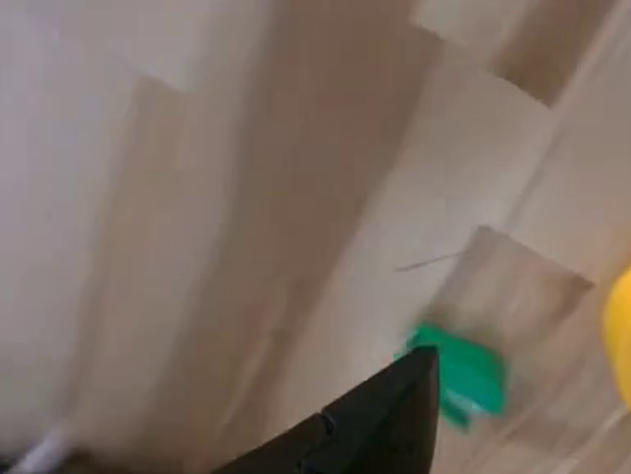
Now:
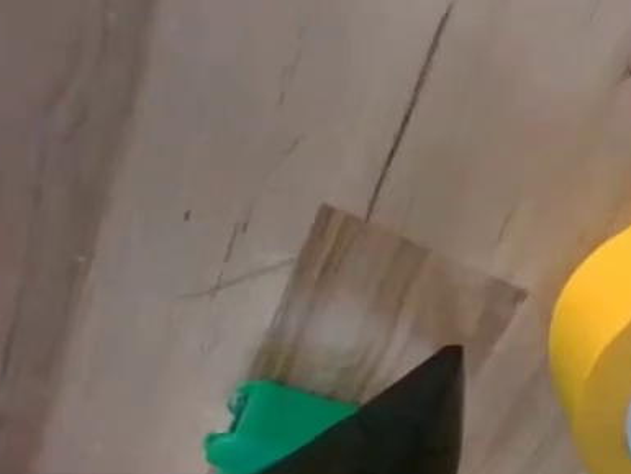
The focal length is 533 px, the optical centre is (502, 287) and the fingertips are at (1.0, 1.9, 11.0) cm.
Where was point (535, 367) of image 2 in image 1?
[593, 333]
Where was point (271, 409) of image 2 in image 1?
[434, 341]
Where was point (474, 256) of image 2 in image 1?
[566, 260]
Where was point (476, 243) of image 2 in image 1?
[568, 252]
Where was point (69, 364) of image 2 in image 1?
[323, 305]
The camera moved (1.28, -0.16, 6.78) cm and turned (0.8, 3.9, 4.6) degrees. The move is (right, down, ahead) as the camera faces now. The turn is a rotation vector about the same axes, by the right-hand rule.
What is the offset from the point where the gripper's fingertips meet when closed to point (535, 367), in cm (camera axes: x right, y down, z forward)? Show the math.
In image 1: (593, 333)
Lens distortion: small
With the camera's turn undone = (593, 333) rotated by (-0.8, -3.9, -4.6) degrees = (560, 334)
Disparity in y = 334 - 367 = -33 px
Pixels from centre = 334 - 287 = 47 px
Depth = (focal length * move down - pixels from centre * move ahead) / disparity = (533 * (-0.16) - 47 * 6.78) / (-33) = (-85.28 - 318.66) / (-33) = -403.94 / (-33) = 12.2 cm
Right of the camera = (x - centre x) * depth / focal length = (535 - 502) * 12.2 / 533 = 0.8 cm
Down from the camera = (y - centre y) * depth / focal length = (367 - 287) * 12.2 / 533 = 1.8 cm
From the fingertips = (right, down, depth) - fingertips = (0.8, 1.8, 12.2) - (1.0, 1.9, 11.0) = (-0.2, -0.1, 1.2) cm
Is that point where the fingertips would close? maybe
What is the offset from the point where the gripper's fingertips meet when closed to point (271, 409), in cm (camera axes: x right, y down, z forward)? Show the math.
In image 1: (434, 341)
Lens distortion: small
With the camera's turn undone = (434, 341) rotated by (-0.8, -3.9, -4.6) degrees = (402, 356)
Disparity in x = 402 - 271 = 131 px
Pixels from centre = 402 - 502 = -100 px
Depth = (focal length * move right - pixels from centre * move ahead) / disparity = (533 * 1.28 - (-100) * 6.78) / 131 = (682.24 - (-678)) / 131 = 1360.24 / 131 = 10.4 cm
Right of the camera = (x - centre x) * depth / focal length = (271 - 502) * 10.4 / 533 = -4.5 cm
Down from the camera = (y - centre y) * depth / focal length = (409 - 287) * 10.4 / 533 = 2.4 cm
From the fingertips = (right, down, depth) - fingertips = (-4.5, 2.4, 10.4) - (1.0, 1.9, 11.0) = (-5.5, 0.5, -0.6) cm
Is that point where the fingertips would close? no
